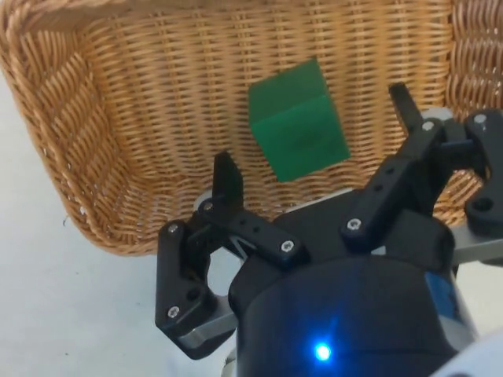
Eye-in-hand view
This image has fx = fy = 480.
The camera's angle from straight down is 38 deg.
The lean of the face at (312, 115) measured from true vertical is 88 deg.
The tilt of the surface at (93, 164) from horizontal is 70 deg.
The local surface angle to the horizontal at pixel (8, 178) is 0 deg.
